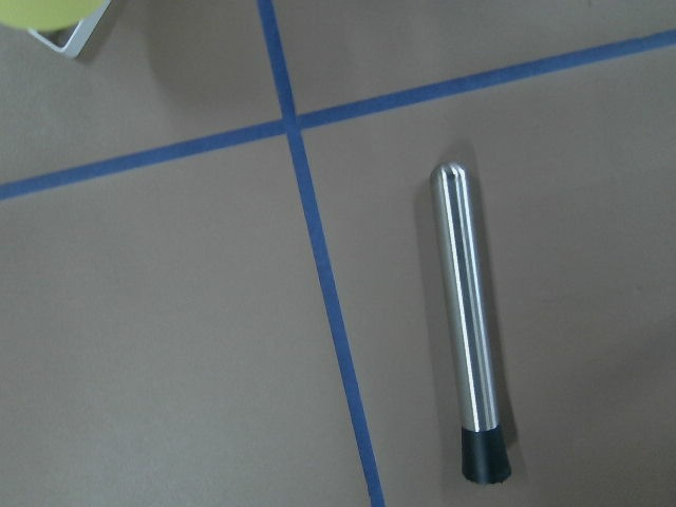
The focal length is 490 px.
Camera distance of pixel (x=322, y=444)? In metres, please.
0.346 m
So how far is pixel (x=541, y=36) from pixel (x=322, y=444)? In metres, please.
0.312 m
Quick one: depth of pixel (x=404, y=189)? In metres, please.
0.328 m
